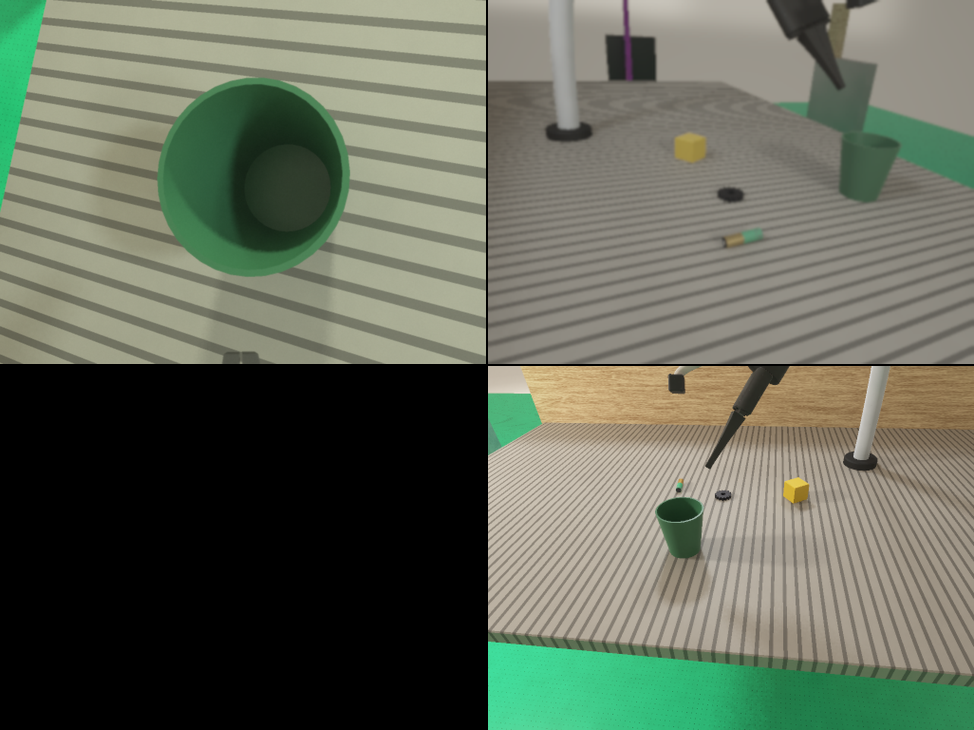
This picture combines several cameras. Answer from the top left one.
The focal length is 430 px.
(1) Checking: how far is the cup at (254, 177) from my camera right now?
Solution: It's about 276 millimeters away.
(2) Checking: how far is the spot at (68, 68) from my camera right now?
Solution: It's about 330 millimeters away.
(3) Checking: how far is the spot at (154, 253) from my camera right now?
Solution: It's about 297 millimeters away.
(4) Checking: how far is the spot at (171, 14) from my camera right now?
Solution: It's about 307 millimeters away.
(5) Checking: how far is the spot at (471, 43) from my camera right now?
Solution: It's about 247 millimeters away.
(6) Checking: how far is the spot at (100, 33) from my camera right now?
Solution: It's about 324 millimeters away.
